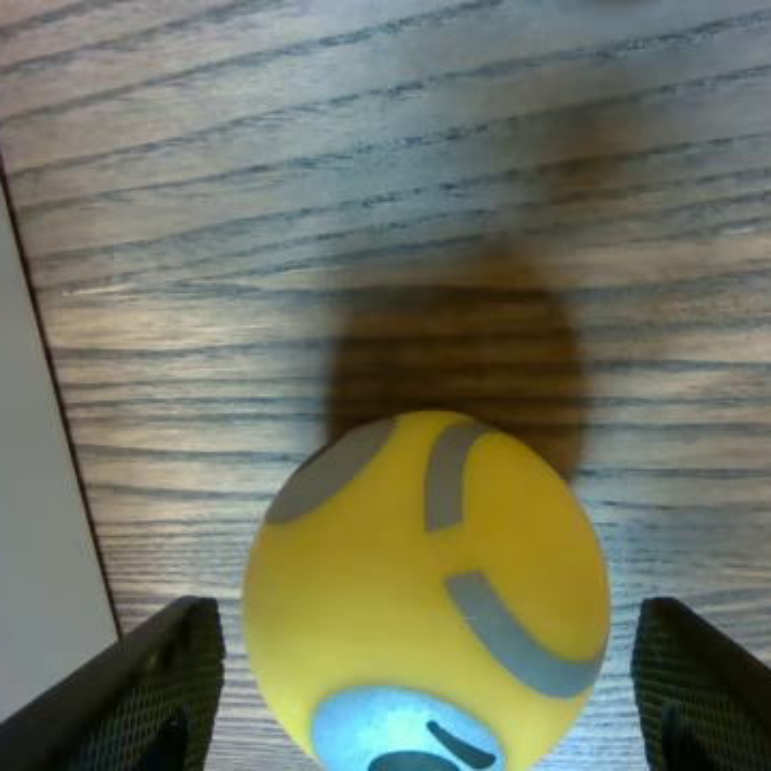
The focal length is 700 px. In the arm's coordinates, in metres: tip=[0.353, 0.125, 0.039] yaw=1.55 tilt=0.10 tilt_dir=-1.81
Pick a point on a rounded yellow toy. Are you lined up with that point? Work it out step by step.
Rounded yellow toy: pixel (429, 607)
Going straight down, the gripper lands at: (414, 637)
Gap right in the picture ≈ 0.003 m
Gap up in the picture ≈ 0.010 m
Picture right, in the arm's axes = (cos(yaw), sin(yaw)) = (cos(1.55), sin(1.55)) = (0.021, 1.000)
Picture up, in the arm's axes = (-sin(yaw), cos(yaw)) = (-1.000, 0.021)
Move = gap right · picture right + gap up · picture up = 0.003 · (0.021, 1.000) + 0.010 · (-1.000, 0.021) = (-0.010, 0.003) m
Target = tip + move = (0.353, 0.125) + (-0.010, 0.003) = (0.343, 0.128) m
Length of the move = √((-0.010)² + 0.003²) = 0.010 m
Lined up (within 0.02 m)? 0.010 < 0.02, so yes
